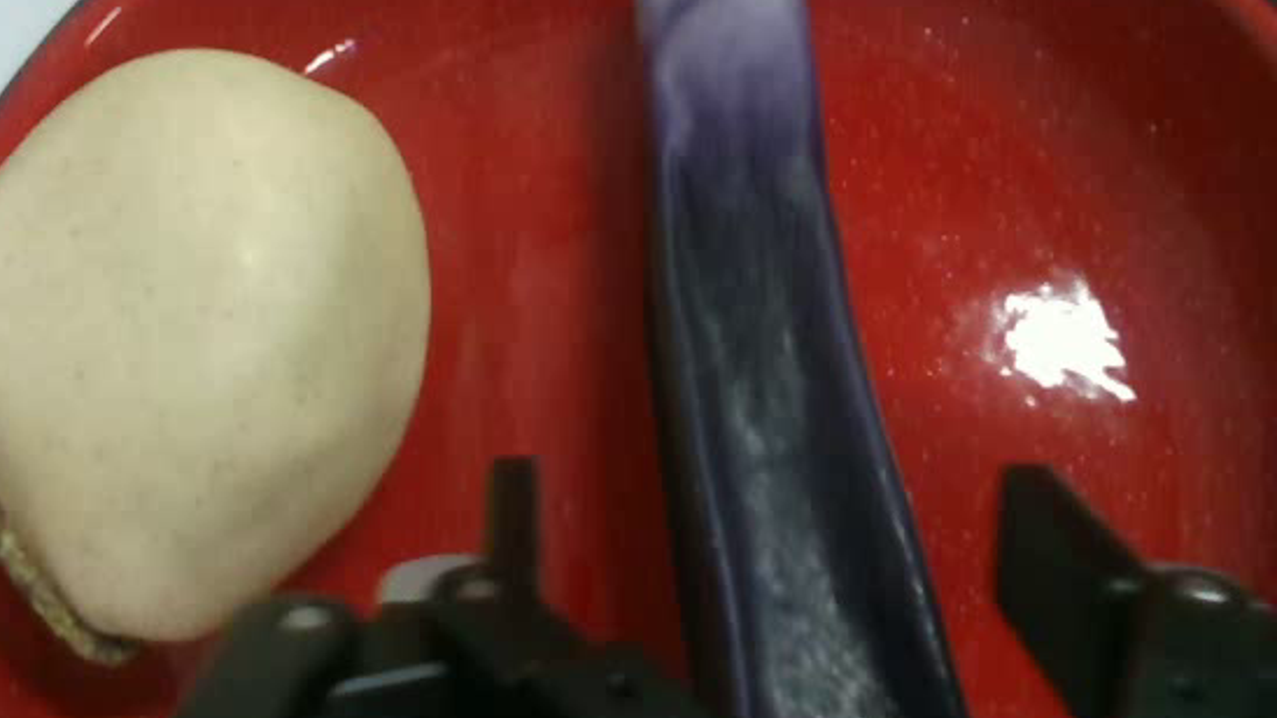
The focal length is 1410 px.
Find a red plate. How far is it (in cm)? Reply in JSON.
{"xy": [1094, 59], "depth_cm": 23.7}
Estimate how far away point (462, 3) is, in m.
0.270
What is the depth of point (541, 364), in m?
0.250
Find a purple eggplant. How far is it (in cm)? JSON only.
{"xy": [779, 388], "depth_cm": 20.8}
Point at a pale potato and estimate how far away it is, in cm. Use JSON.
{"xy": [185, 334], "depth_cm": 19.1}
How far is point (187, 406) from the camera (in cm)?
19.1
